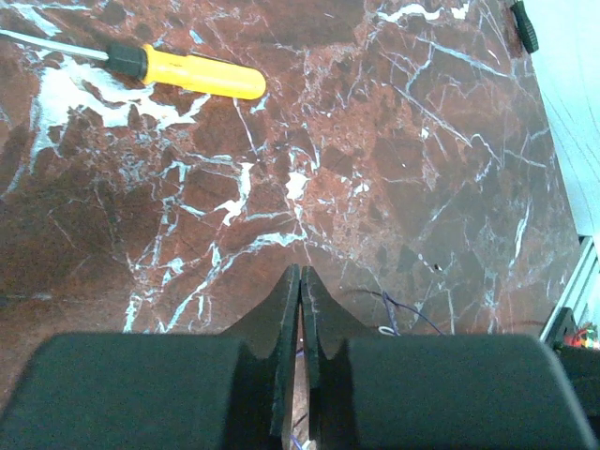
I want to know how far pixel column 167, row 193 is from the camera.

19.4 centimeters.

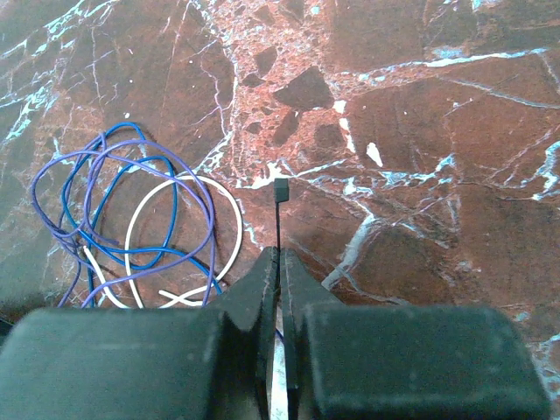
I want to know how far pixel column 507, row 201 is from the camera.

12.5 centimeters.

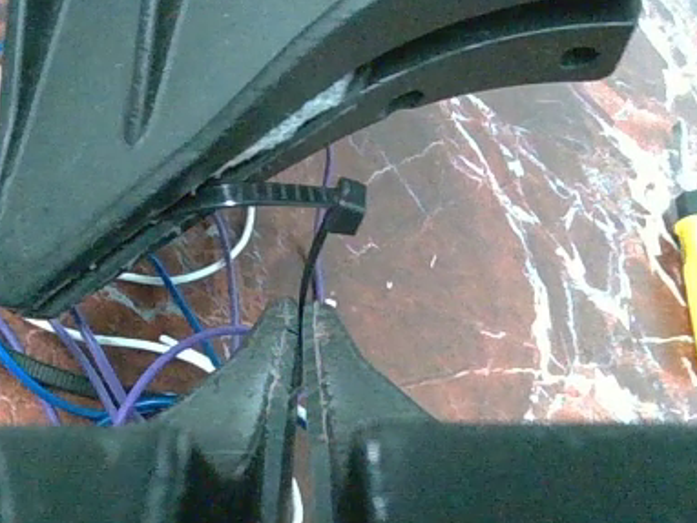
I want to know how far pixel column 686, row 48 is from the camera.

44.6 centimeters.

